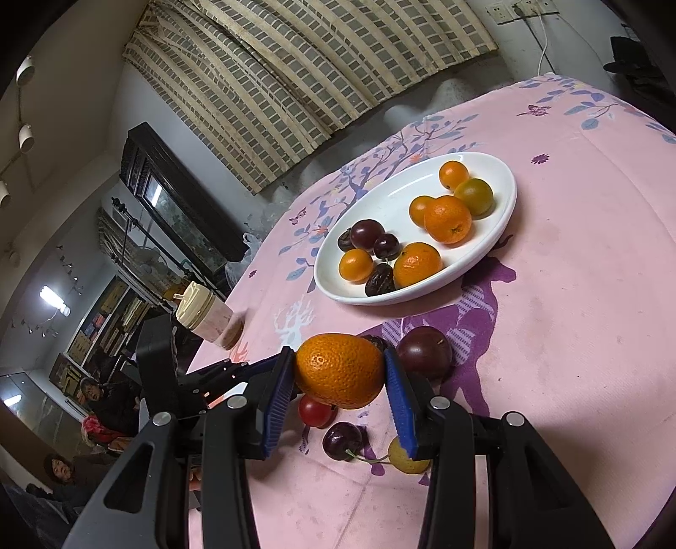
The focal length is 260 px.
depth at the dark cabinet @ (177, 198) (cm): 139.2
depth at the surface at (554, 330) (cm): 12.2
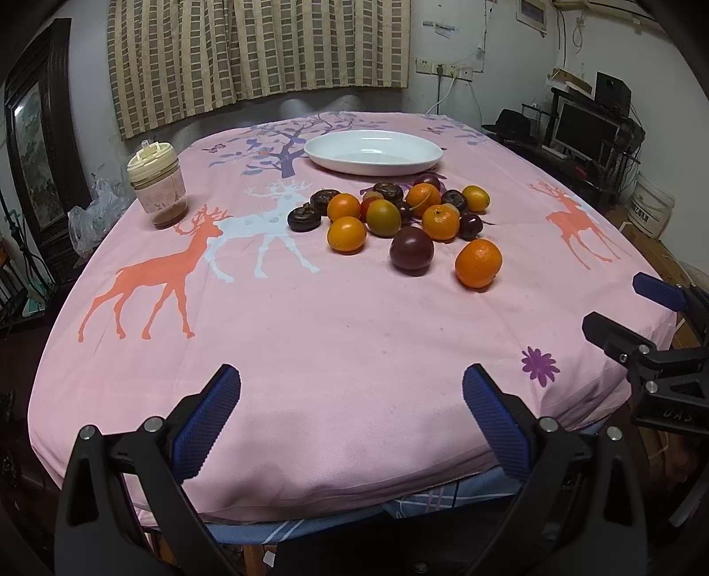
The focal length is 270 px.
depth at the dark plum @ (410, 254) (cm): 23.8
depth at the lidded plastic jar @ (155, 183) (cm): 29.0
